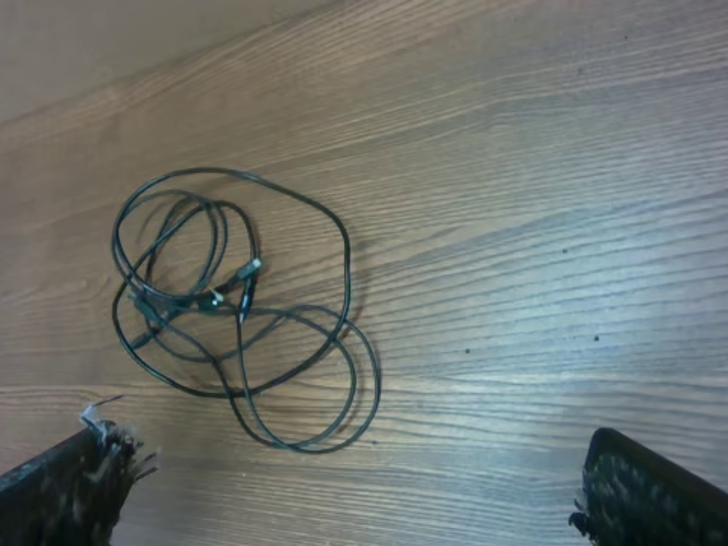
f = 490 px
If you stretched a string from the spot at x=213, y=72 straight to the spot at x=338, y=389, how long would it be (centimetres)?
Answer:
38.5 centimetres
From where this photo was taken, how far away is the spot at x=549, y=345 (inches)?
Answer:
14.2 inches
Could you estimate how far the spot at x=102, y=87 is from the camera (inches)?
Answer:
25.0 inches
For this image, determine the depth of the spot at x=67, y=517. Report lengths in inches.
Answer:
2.9 inches
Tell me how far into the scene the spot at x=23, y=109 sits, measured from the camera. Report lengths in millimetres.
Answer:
686 millimetres
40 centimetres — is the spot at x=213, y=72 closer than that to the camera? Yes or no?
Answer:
no
